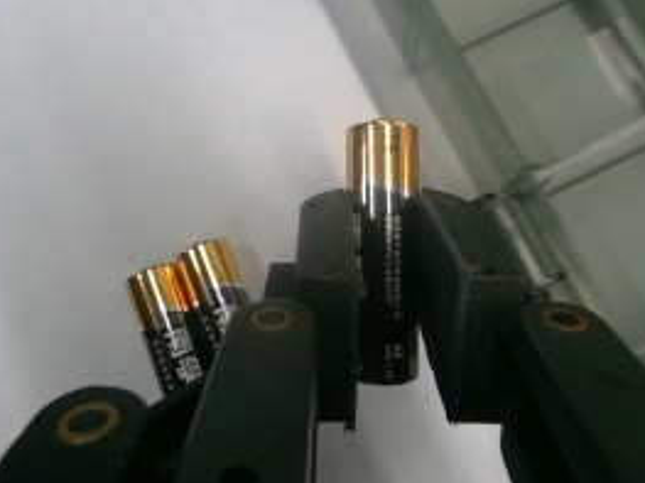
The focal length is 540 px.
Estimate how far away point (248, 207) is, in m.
0.150
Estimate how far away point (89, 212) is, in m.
0.153
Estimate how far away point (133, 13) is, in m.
0.165
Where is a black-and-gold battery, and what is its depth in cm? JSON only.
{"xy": [209, 268], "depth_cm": 13.6}
